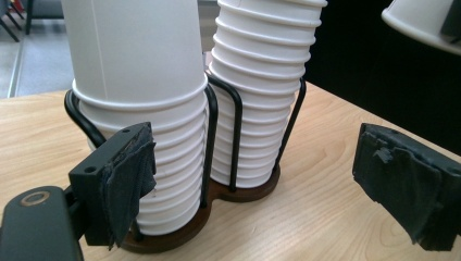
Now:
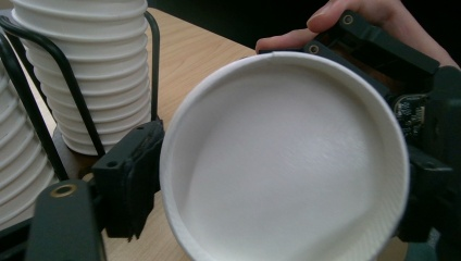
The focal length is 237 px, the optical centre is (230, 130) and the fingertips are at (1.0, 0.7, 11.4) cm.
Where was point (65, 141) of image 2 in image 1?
[211, 169]
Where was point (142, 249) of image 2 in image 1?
out of view
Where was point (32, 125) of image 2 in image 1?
[204, 152]
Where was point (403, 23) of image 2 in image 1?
out of view
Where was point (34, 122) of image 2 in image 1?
[208, 150]
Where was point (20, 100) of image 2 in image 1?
[206, 133]
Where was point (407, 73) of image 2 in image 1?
out of view
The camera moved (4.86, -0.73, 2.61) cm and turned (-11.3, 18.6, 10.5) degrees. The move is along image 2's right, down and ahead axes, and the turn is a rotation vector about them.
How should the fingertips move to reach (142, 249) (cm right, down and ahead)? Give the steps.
Match in image 1: out of view, so can't triangulate
Depth ≈ 18.4 cm
Right of the camera = (x − centre x) × depth / focal length = (142 − 230) × 18.4 / 237 = -6.8 cm
Down from the camera = (y − centre y) × depth / focal length = (249 − 130) × 18.4 / 237 = 9.2 cm
Offset = (right, down, depth) − fingertips = (-6.8, 9.2, 18.4) − (1.0, 0.7, 11.4) = (-7.8, 8.5, 7.0) cm
If I closed now, would that point be between the fingertips? no
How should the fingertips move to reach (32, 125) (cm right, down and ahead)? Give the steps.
Match in image 1: (204, 152)
Lens distortion: small
With the camera's turn undone = (204, 152) rotated by (11.3, -18.6, -10.5) degrees = (121, 117)
Shift in x = 121 − 32 = 89 px
Pixels from centre = 121 − 230 = -109 px
Depth = (focal length × move right − pixels from centre × move ahead) / shift = (237 × 4.86 − (-109) × 2.61) / 89 = (1151.82 − (-284.49)) / 89 = 1436.31 / 89 = 16.1 cm
Right of the camera ≈ -13.7 cm
Down from the camera ≈ -0.3 cm
Offset = (right, down, depth) − fingertips = (-13.7, -0.3, 16.1) − (1.0, 0.7, 11.4) = (-14.7, -1.0, 4.7) cm
If I closed now, would that point be between the fingertips? no
